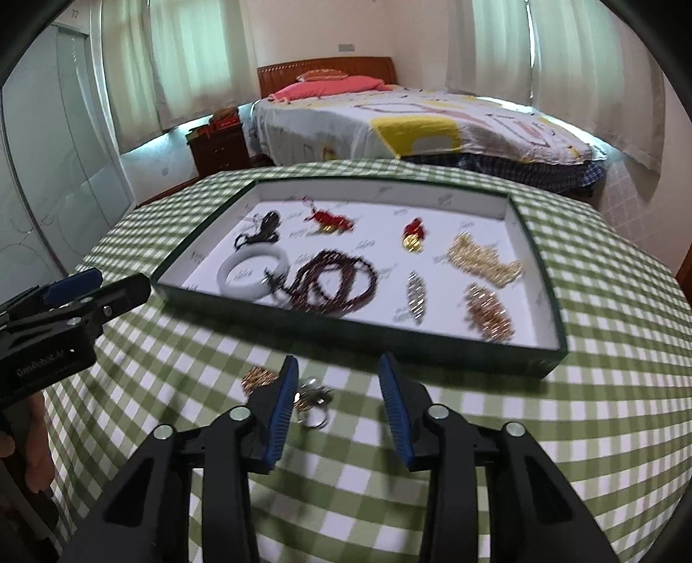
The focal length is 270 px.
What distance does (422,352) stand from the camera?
147mm

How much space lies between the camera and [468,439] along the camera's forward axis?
6.1 cm

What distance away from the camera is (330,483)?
0.378 ft

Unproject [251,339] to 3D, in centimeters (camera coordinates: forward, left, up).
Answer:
(18.8, 6.3, -3.1)

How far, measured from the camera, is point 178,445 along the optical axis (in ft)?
0.204

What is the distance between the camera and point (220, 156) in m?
1.751

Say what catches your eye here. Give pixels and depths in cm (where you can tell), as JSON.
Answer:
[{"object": "shallow green-walled tray", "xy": [433, 347], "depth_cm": 14.0}, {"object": "white bangle", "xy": [229, 277]}, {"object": "bench", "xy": [606, 433]}]

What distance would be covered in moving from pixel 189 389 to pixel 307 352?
9.2 cm

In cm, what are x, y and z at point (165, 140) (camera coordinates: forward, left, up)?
(168.9, 152.6, 139.7)

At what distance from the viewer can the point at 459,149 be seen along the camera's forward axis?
491mm

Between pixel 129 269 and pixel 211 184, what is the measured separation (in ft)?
0.855

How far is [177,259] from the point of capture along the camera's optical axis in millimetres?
232

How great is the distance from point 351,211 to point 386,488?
0.898 feet

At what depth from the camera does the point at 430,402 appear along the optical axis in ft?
0.272

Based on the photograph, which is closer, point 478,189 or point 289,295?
point 289,295

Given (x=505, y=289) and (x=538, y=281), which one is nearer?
(x=538, y=281)

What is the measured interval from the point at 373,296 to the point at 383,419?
0.310 ft

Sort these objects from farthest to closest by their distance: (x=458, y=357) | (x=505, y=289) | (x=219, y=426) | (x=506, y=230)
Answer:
(x=506, y=230), (x=505, y=289), (x=458, y=357), (x=219, y=426)
